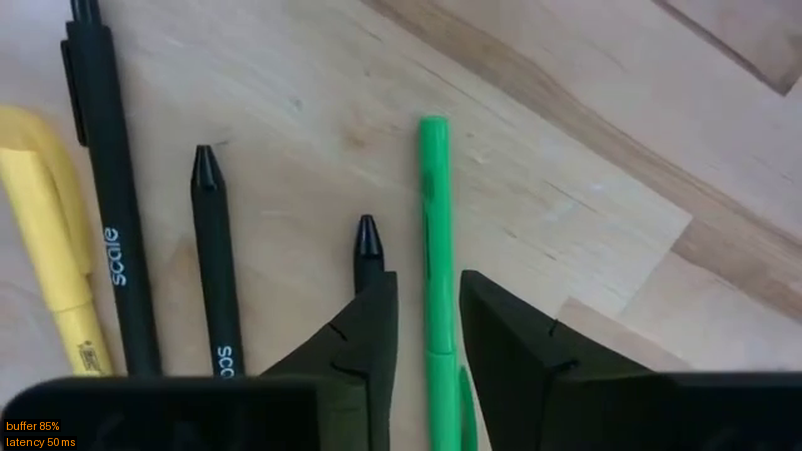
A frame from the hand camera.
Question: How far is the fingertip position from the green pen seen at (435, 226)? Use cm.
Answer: 2.6 centimetres

